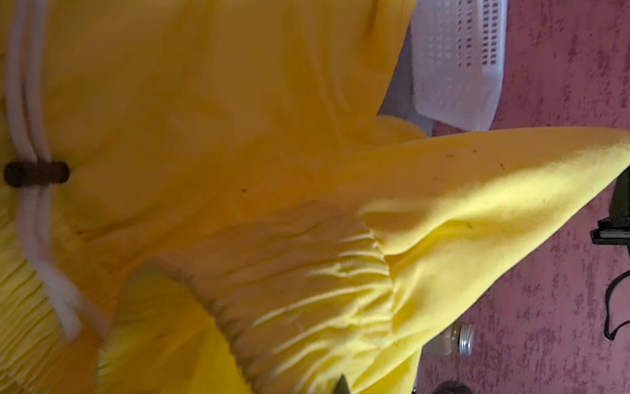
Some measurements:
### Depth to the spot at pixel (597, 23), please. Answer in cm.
Its depth is about 69.8 centimetres.

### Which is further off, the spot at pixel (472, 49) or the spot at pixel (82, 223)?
The spot at pixel (472, 49), I'd say.

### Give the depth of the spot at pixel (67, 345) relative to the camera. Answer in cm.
I'd estimate 16.1 centimetres.

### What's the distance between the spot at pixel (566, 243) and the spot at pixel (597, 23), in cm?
approx 36.2 centimetres

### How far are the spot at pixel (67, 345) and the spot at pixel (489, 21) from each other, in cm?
They're about 77.6 centimetres apart.

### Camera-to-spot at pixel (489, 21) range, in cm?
Approximately 72.1 centimetres.

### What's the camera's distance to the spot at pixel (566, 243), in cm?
About 72.4 centimetres.

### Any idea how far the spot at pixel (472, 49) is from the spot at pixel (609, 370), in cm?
My estimate is 54.9 centimetres.

